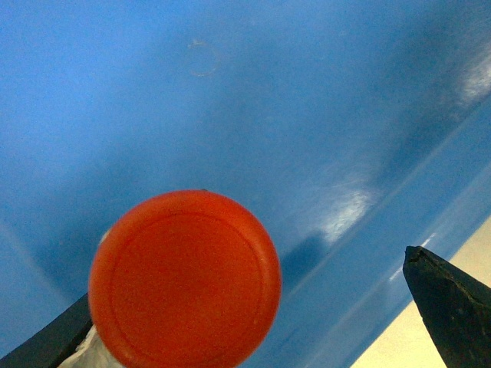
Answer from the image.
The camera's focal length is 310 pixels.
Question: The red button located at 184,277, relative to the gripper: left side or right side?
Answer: left

